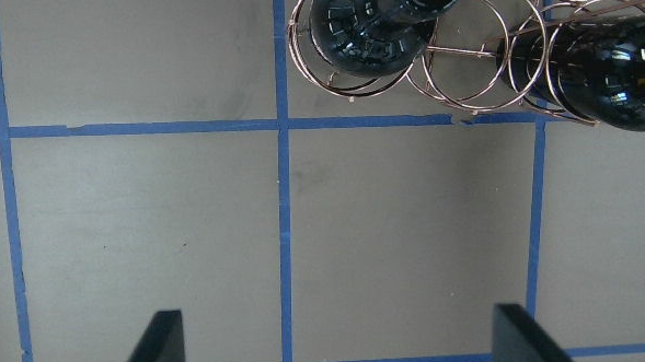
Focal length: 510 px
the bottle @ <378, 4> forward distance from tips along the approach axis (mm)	87
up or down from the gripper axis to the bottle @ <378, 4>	up
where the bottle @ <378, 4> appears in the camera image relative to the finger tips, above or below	above
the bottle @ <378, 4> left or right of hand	right
